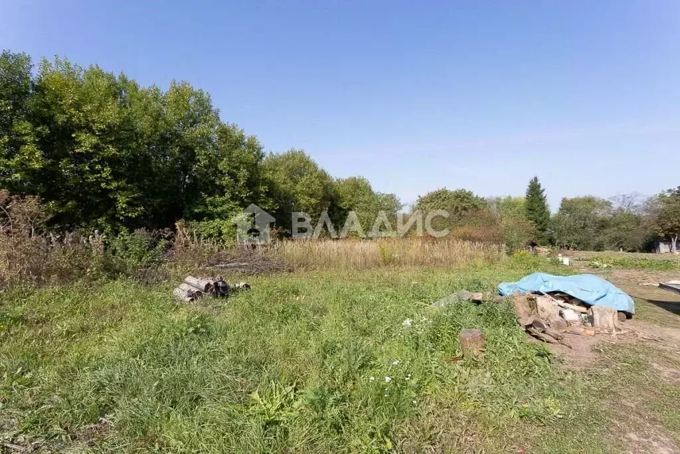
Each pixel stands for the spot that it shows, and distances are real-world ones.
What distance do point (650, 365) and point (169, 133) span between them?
12902 mm

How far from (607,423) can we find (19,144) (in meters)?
11.4

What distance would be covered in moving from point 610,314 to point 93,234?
35.2 ft

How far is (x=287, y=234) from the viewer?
49.8 ft

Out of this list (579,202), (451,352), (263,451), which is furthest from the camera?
(579,202)

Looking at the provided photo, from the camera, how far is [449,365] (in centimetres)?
279

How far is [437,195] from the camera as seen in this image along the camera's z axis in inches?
823

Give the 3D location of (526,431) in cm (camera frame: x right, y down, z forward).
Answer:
(125, 137, 218)

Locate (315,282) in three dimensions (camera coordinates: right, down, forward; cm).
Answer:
(-53, 118, 693)

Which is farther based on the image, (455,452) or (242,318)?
(242,318)

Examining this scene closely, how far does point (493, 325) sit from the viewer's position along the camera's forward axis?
3.45 meters

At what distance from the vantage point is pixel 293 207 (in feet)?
52.8

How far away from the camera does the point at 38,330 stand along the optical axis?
3.60 meters

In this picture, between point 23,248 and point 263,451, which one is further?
point 23,248

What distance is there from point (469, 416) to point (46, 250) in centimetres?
704

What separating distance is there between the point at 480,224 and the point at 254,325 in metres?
11.9

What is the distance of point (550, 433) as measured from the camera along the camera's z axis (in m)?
2.15

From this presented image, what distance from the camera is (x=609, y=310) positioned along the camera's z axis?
13.2 ft

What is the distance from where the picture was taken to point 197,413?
213cm

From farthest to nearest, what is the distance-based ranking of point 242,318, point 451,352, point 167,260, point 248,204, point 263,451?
point 248,204
point 167,260
point 242,318
point 451,352
point 263,451

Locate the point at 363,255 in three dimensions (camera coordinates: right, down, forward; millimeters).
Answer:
(714, 864, 9836)

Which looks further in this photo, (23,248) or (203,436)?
(23,248)

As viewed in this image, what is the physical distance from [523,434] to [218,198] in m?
10.7
